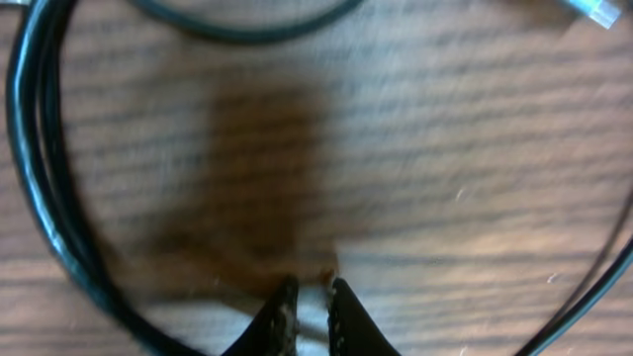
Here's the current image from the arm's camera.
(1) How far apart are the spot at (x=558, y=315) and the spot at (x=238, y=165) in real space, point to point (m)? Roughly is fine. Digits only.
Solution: 0.12
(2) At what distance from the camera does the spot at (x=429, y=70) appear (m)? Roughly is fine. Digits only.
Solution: 0.09
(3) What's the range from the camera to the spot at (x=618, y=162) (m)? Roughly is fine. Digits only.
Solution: 0.10
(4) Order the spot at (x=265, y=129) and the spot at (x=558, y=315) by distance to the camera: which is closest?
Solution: spot at (x=265, y=129)
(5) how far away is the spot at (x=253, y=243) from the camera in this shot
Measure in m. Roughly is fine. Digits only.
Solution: 0.09
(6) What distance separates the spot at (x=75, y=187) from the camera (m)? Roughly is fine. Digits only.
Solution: 0.08
